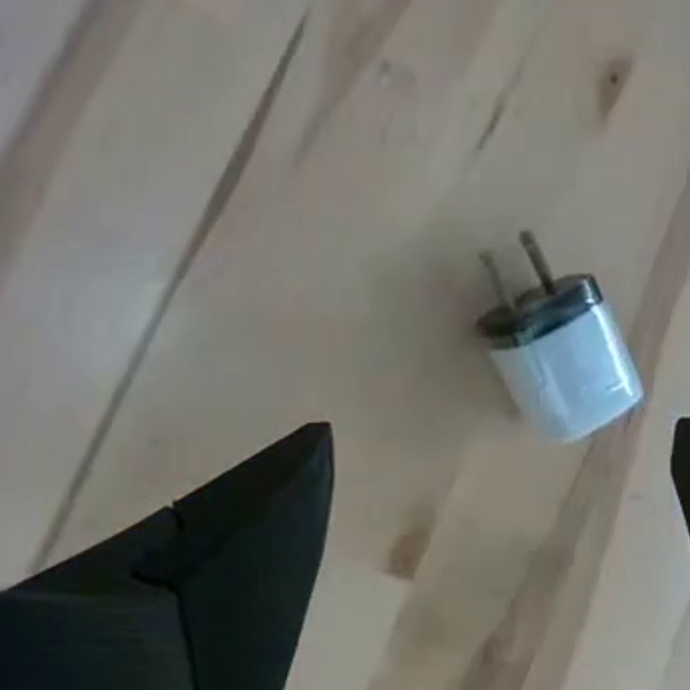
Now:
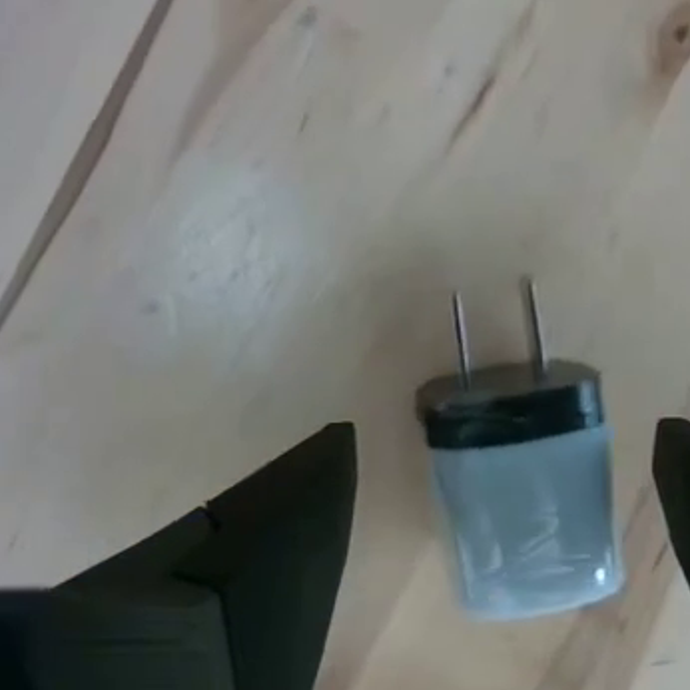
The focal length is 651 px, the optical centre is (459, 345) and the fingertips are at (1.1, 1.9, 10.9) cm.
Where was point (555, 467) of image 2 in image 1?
[581, 335]
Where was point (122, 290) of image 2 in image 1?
[264, 259]
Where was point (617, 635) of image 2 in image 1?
[604, 478]
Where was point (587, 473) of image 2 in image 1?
[601, 332]
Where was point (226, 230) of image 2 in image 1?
[332, 217]
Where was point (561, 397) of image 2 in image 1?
[574, 292]
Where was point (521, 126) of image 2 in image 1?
[520, 140]
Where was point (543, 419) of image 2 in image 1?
[573, 306]
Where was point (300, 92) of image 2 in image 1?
[379, 118]
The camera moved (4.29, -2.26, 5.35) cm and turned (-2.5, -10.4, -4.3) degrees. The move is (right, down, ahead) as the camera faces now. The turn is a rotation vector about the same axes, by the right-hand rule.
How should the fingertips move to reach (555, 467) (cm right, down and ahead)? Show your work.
Same point in image 1: (581, 335)
Lens distortion: small
Corrected for the turn = (581, 335) rotated by (2.5, 10.4, 4.3) degrees = (711, 320)
Disparity in x = 711 − 555 = 156 px
Pixels from centre = 711 − 459 = 252 px
Depth = (focal length × move right − pixels from centre × move ahead) / disparity = (651 × 4.29 − 252 × 5.35) / 156 = (2792.79 − 1348.2) / 156 = 1444.59 / 156 = 9.3 cm
Right of the camera = (x − centre x) × depth / focal length = (555 − 459) × 9.3 / 651 = 1.4 cm
Down from the camera = (y − centre y) × depth / focal length = (467 − 345) × 9.3 / 651 = 1.7 cm
From the fingertips = (right, down, depth) − fingertips = (1.4, 1.7, 9.3) − (1.1, 1.9, 10.9) = (0.3, -0.2, -1.6) cm
Between the fingers? yes
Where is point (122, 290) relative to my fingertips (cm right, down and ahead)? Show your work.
Same point in image 1: (264, 259)
Lens distortion: small
Corrected for the turn = (264, 259) rotated by (2.5, 10.4, 4.3) degrees = (394, 224)
Disparity in x = 394 − 122 = 272 px
Pixels from centre = 394 − 459 = -65 px
Depth = (focal length × move right − pixels from centre × move ahead) / disparity = (651 × 4.29 − (-65) × 5.35) / 272 = (2792.79 − (-347.75)) / 272 = 3140.54 / 272 = 11.5 cm
Right of the camera = (x − centre x) × depth / focal length = (122 − 459) × 11.5 / 651 = -6.0 cm
Down from the camera = (y − centre y) × depth / focal length = (290 − 345) × 11.5 / 651 = -1.0 cm
From the fingertips = (right, down, depth) − fingertips = (-6.0, -1.0, 11.5) − (1.1, 1.9, 10.9) = (-7.1, -2.9, 0.6) cm
Between the fingers? no
